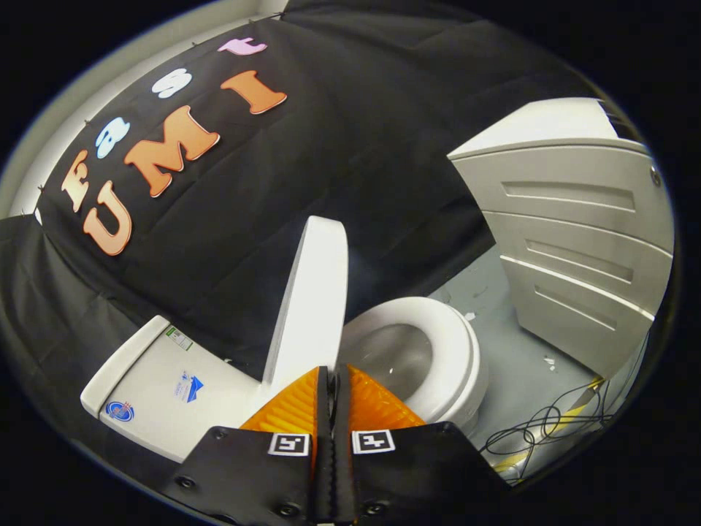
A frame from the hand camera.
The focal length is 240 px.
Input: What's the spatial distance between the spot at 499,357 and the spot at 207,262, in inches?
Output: 51.6
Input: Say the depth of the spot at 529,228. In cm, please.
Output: 33.0
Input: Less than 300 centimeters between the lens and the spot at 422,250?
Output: Yes
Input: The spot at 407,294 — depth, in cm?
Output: 126.9
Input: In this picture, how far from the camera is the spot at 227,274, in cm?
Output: 101.1
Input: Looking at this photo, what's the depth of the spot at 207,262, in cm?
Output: 96.1
